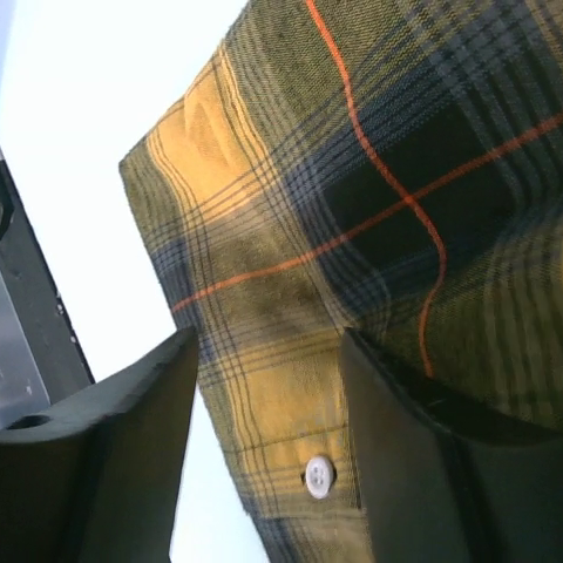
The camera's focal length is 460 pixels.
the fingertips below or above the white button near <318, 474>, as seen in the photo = above
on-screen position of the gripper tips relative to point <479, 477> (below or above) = above
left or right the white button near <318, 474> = right
